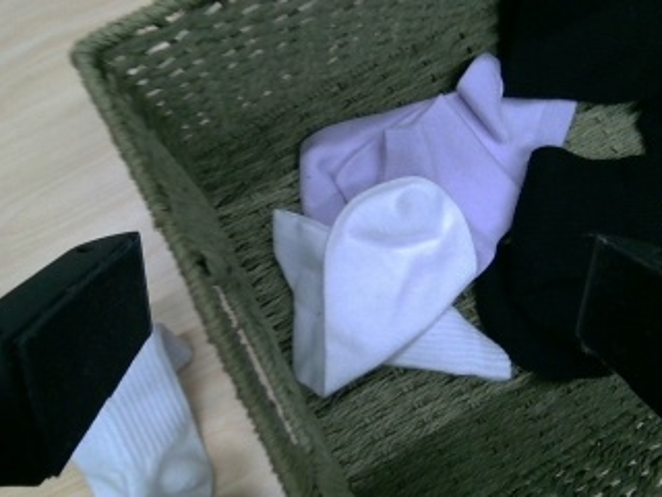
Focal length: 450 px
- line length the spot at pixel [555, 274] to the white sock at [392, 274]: 8.9 centimeters
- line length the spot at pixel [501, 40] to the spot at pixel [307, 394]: 24.0 centimeters
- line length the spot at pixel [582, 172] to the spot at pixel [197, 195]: 21.0 centimeters
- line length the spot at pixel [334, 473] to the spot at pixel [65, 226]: 20.8 centimeters
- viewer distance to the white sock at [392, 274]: 22.9 centimeters
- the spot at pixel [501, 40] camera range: 27.2 centimeters
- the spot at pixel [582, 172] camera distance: 25.2 centimeters
